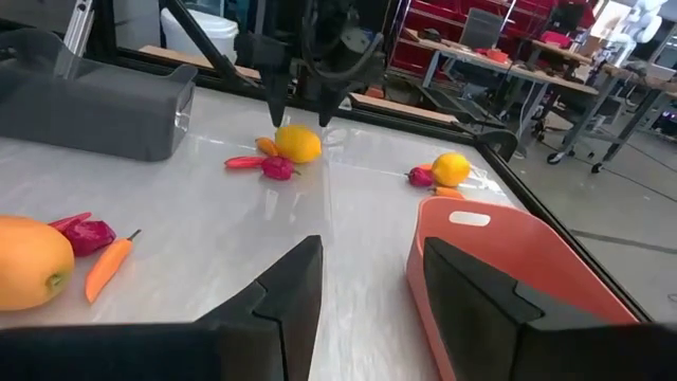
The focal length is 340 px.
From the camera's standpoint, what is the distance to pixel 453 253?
0.299 ft

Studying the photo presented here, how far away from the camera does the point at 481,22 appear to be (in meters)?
3.288

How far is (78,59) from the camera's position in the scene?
438 millimetres

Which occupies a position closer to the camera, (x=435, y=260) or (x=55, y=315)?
(x=435, y=260)

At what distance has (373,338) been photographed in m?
0.279

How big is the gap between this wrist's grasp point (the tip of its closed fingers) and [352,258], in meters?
0.247

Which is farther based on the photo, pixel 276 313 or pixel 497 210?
pixel 497 210

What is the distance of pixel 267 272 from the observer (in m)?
0.079

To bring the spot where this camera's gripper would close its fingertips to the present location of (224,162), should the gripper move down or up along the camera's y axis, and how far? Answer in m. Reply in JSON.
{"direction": "up", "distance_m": 0.055}

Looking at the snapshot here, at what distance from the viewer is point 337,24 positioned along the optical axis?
355mm

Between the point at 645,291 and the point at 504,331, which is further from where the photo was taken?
the point at 645,291

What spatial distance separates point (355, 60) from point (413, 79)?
10.705 ft

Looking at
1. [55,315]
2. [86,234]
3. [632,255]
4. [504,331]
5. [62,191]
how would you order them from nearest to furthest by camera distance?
[504,331] < [55,315] < [86,234] < [62,191] < [632,255]

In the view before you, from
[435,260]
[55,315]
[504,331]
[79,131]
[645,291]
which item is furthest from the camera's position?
[645,291]

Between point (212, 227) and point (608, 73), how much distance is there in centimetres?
398.1

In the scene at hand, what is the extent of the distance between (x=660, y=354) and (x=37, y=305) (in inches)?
11.93

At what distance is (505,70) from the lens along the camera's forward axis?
3.171 metres

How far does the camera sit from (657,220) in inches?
117.05

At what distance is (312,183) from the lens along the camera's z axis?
44.7 centimetres

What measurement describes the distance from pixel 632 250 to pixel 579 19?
8.404 feet

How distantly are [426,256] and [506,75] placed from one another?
403.6cm

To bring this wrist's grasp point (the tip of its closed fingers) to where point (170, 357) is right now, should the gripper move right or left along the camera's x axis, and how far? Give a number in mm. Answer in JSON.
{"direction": "left", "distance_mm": 28}

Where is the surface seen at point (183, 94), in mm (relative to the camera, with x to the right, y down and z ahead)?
(-181, -111, 389)

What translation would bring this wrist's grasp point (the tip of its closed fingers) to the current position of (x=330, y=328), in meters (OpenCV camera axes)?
(-0.019, 0.092, 0.167)

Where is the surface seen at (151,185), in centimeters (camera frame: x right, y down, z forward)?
(-20.2, -0.7, 36.3)

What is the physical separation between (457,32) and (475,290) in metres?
4.217

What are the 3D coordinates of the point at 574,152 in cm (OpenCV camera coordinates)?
(267.8, -44.6, 388.6)
